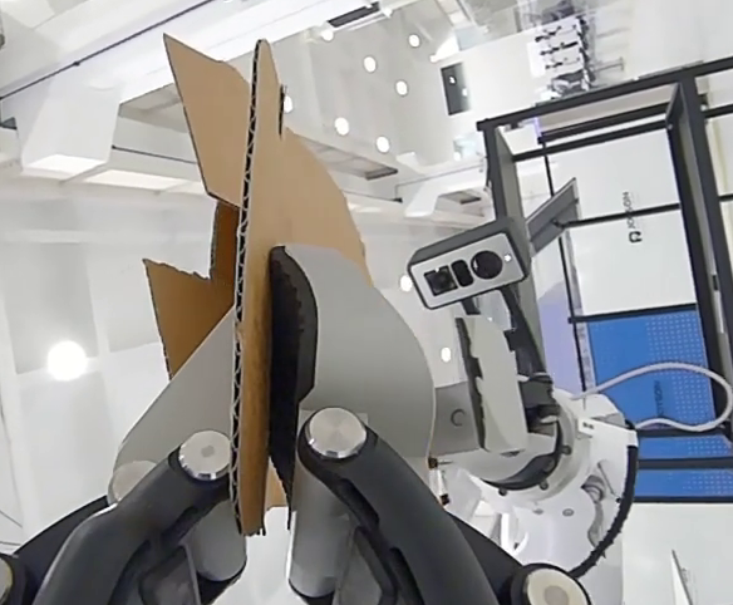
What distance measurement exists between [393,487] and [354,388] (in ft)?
0.068

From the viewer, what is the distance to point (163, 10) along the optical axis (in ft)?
11.419

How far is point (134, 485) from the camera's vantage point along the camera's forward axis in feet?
0.273

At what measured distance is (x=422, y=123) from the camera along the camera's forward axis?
6.231 meters

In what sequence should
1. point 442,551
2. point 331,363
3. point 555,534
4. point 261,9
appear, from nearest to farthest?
point 442,551 → point 331,363 → point 555,534 → point 261,9

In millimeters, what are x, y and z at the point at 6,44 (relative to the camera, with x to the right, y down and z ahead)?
(-2280, -1614, 3464)

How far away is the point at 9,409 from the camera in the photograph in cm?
335.6

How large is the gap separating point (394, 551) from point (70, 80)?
4162mm

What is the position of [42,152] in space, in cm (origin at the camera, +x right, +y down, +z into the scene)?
(-199.7, -90.0, 342.4)

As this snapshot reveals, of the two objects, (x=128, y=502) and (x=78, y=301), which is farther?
(x=78, y=301)

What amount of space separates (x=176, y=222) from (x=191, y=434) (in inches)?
191.28

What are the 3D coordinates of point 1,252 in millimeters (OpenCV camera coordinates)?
(-2281, -293, 3480)

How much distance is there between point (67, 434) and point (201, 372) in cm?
410.4

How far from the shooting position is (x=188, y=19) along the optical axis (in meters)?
3.563

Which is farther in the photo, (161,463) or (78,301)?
(78,301)

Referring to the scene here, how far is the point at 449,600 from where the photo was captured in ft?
0.228

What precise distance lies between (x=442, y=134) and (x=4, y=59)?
159.96 inches

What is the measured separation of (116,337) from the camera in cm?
405.6

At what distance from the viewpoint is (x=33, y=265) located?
364.0 centimetres

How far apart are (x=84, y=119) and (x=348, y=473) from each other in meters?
4.036

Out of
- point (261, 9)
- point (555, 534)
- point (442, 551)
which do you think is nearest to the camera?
point (442, 551)

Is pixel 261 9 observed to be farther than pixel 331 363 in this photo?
Yes

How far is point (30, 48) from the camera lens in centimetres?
348.3
